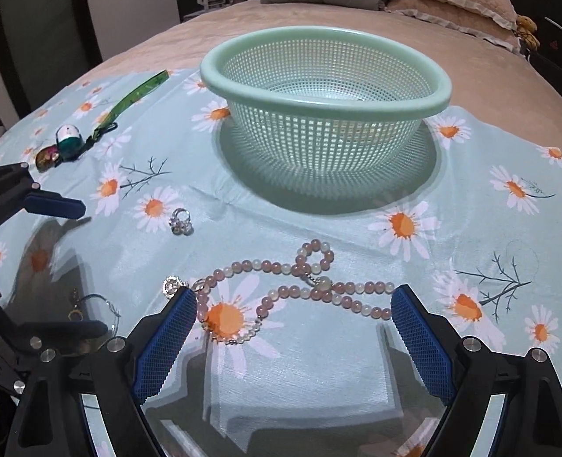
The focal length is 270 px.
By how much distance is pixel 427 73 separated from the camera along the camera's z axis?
188 millimetres

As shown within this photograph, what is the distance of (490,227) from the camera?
0.16 meters

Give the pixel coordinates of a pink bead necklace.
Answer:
(292, 288)

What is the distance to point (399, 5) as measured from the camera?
0.84m

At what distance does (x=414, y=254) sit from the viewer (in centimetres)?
16.2

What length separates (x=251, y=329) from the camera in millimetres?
139

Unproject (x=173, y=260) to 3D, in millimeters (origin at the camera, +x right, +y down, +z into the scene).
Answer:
(-71, 21, 168)

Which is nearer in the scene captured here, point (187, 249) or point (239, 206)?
point (187, 249)

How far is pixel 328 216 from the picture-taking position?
0.18m

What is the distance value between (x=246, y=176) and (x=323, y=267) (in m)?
0.10

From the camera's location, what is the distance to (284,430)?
0.10 metres

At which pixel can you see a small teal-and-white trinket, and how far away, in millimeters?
[66, 140], 243 millimeters

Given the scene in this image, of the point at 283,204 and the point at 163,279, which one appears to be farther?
the point at 283,204

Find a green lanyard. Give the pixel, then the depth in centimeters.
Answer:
(136, 92), 32.3 centimeters

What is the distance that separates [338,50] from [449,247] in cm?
24.3

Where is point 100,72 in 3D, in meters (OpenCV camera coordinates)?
(-0.472, -0.393, 0.498)

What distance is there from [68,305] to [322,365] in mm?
177

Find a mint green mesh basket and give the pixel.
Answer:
(326, 117)

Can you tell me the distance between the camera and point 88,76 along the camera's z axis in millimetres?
504

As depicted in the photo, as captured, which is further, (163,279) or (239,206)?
(239,206)

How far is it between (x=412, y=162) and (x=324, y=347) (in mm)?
169

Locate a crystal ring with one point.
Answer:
(180,222)
